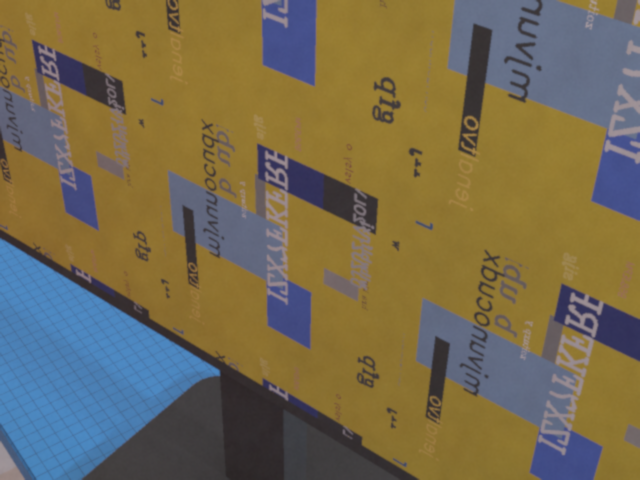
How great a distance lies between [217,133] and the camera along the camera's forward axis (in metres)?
0.562

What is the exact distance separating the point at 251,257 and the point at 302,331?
52mm

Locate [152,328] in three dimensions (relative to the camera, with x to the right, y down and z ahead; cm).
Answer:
(-11.3, 6.0, 71.2)

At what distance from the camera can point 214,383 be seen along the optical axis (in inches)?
33.30

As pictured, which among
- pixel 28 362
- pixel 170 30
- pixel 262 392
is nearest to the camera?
pixel 170 30

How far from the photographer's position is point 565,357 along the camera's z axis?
0.486m

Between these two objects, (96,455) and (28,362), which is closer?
(96,455)

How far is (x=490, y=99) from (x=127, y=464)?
18.21 inches

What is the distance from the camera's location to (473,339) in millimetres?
518

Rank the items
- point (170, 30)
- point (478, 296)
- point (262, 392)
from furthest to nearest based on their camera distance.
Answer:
point (262, 392) > point (170, 30) > point (478, 296)

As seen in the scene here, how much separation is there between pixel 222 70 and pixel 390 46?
0.363 ft

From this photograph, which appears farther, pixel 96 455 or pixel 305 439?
pixel 96 455

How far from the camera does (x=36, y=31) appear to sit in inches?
24.38

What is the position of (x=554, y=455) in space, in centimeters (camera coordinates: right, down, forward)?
(11.7, 10.7, 52.4)

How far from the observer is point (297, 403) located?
646 millimetres

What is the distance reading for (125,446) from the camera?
0.794 metres

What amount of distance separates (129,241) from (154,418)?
199 millimetres

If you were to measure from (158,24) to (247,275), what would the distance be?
0.502 ft

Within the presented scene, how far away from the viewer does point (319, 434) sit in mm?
807

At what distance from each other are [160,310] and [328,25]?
28.3 centimetres

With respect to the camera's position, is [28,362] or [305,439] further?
[28,362]

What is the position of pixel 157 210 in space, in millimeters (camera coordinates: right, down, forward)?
(-98, -18, 635)

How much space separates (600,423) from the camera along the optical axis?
1.618ft
